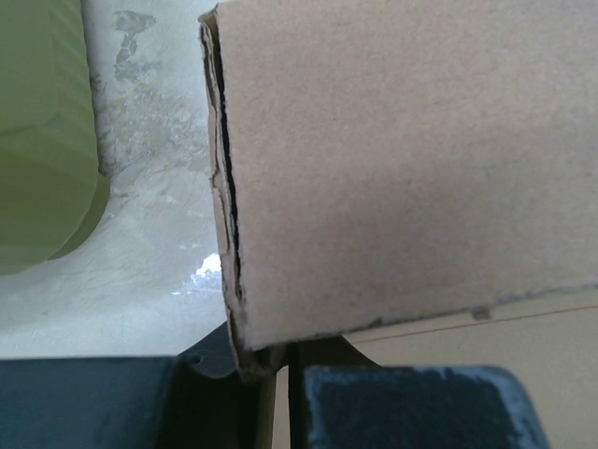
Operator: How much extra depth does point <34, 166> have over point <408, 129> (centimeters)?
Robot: 11.3 cm
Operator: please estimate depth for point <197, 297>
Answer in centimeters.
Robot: 23.9 cm
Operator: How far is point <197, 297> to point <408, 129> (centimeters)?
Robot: 20.8 cm
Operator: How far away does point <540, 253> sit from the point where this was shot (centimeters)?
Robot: 5.4 cm
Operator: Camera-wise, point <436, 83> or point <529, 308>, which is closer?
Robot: point <436, 83>
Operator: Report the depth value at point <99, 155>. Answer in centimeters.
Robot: 25.7 cm
